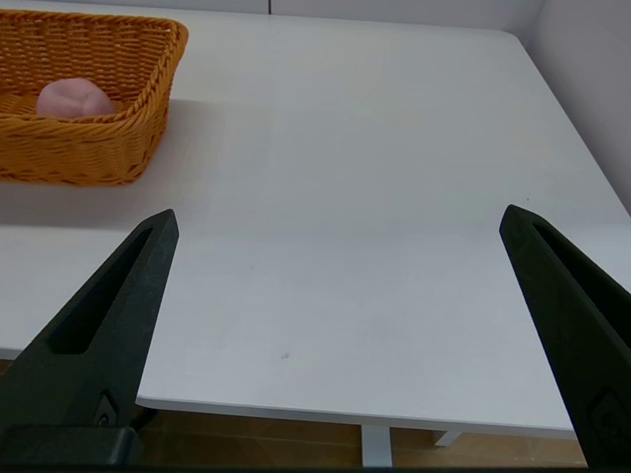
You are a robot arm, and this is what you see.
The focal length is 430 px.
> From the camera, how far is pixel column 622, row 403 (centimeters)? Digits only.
7.8
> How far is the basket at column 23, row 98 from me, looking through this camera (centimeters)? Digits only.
43.0
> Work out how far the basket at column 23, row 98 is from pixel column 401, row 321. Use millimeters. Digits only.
440
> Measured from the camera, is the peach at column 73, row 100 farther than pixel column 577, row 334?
Yes.
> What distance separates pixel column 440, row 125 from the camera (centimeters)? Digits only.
44.7
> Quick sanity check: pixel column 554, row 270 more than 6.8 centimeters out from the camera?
Yes.
